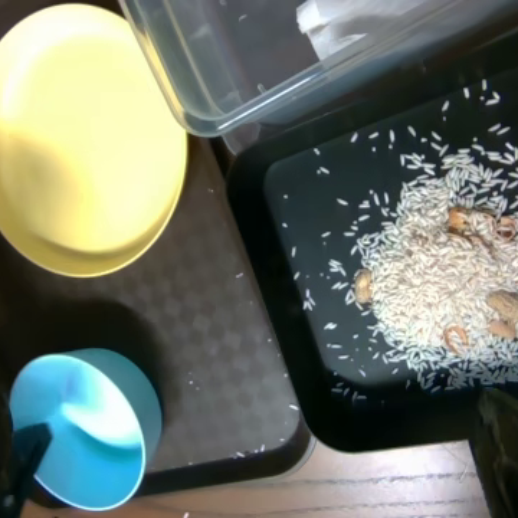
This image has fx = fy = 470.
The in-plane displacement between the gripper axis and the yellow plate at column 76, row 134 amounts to 117 millimetres left and 11 millimetres up.
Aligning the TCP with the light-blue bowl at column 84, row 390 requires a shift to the left.
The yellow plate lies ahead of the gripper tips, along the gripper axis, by 275 millimetres.
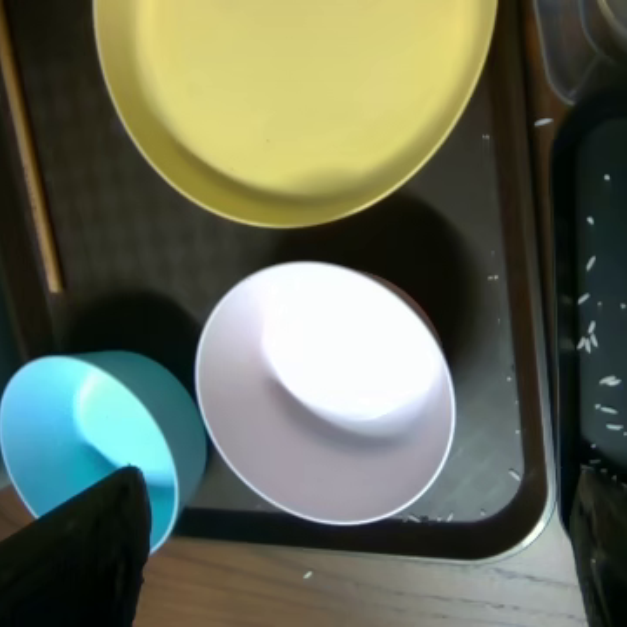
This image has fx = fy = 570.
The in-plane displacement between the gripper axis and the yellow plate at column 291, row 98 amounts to 30 millimetres left and 52 millimetres up.
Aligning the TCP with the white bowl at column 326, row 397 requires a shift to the left.
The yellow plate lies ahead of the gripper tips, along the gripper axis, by 206 millimetres.
